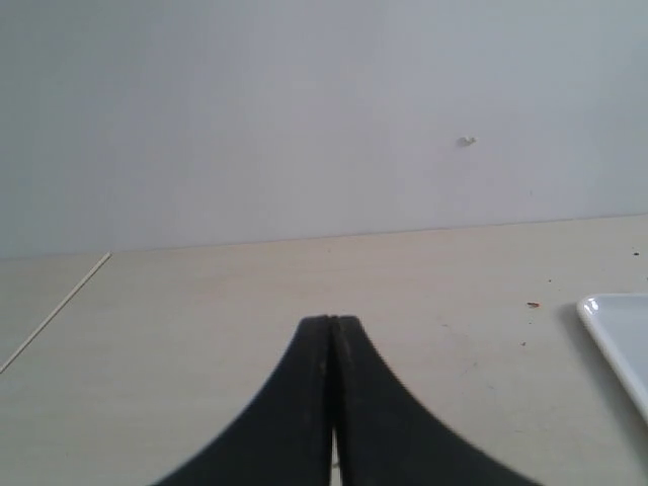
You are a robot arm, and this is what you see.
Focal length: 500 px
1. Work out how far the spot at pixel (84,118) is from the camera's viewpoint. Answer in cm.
64.7
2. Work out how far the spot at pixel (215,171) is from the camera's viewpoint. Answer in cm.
67.6
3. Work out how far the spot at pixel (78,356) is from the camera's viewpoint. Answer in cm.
50.7
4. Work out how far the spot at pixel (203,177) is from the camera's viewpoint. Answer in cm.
67.9
